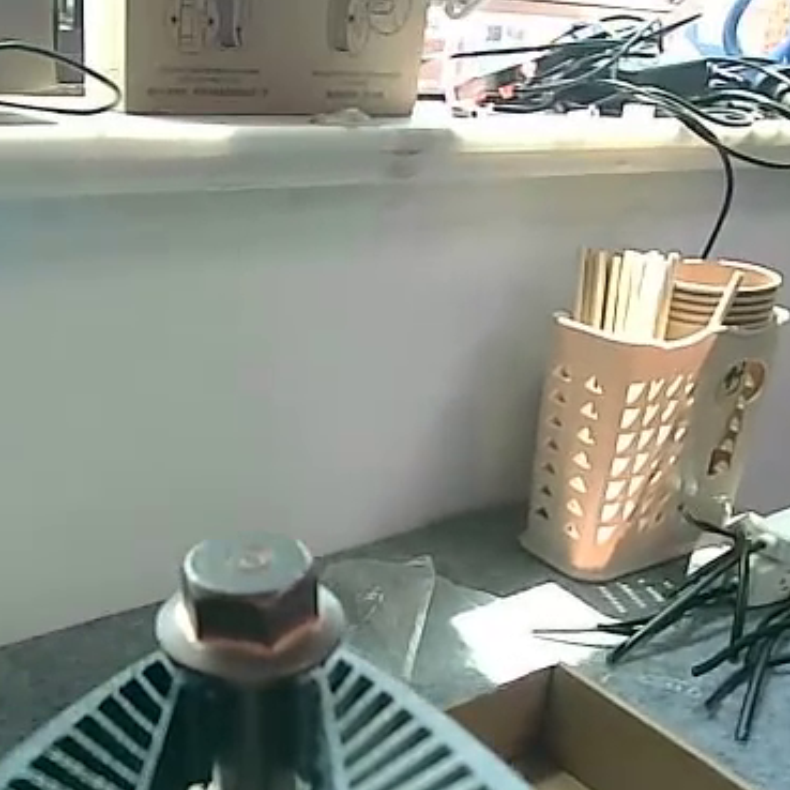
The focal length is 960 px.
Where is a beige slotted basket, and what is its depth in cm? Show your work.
Position in the image: (645, 420)
Edges: (626, 574), (682, 258)
Size in the image = √((682 - 626)² + (574 - 258)²) = 321 px
Real size ≈ 20.2 cm
Depth = focal length · real size / size in the image = 960 · 20.2 / 321 = 60.4 cm
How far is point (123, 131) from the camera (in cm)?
43.4
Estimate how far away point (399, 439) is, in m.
0.634
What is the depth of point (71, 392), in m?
0.497
